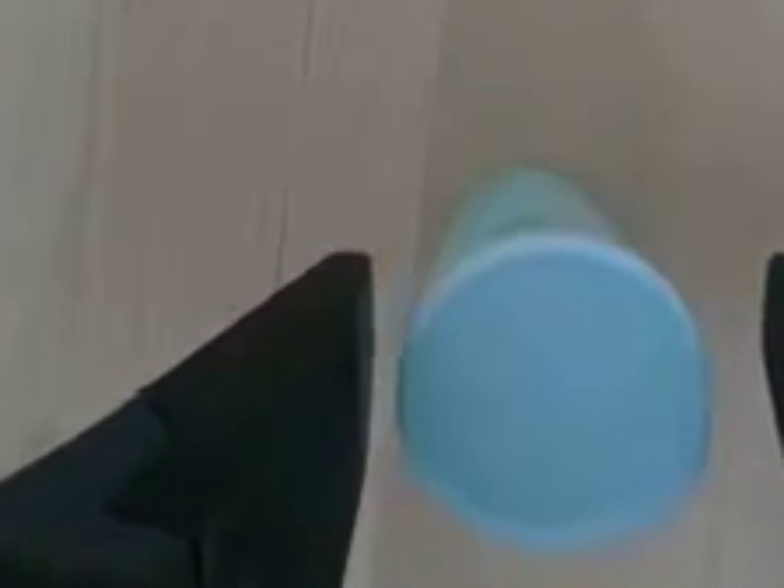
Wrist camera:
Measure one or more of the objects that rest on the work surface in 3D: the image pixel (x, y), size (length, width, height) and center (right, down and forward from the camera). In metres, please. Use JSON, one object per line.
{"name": "light blue cylinder", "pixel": [554, 386], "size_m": [0.026, 0.024, 0.065], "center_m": [0.016, 0.000, 0.122]}

